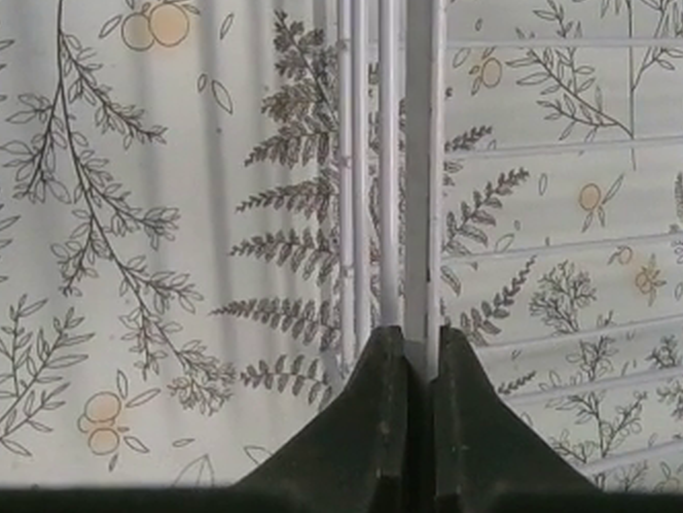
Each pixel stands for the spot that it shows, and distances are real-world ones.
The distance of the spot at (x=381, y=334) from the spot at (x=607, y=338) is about 0.169 m.
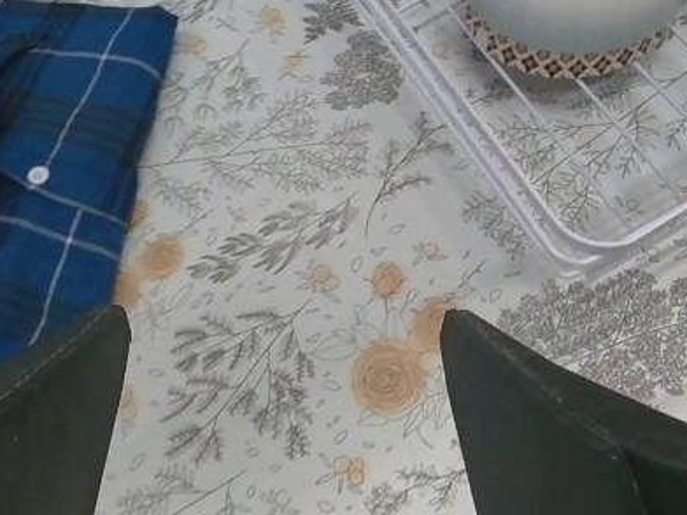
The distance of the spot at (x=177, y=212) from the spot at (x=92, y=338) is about 0.322 m.
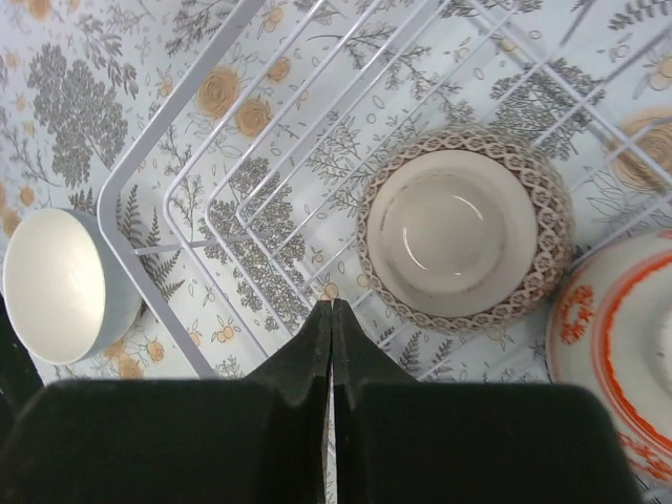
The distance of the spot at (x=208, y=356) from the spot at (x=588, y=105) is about 0.306 m.
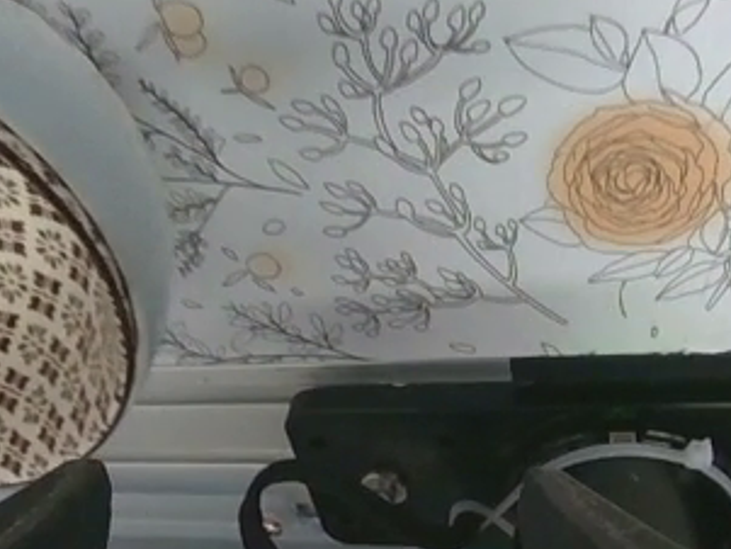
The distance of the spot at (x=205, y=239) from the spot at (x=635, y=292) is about 0.112 m.
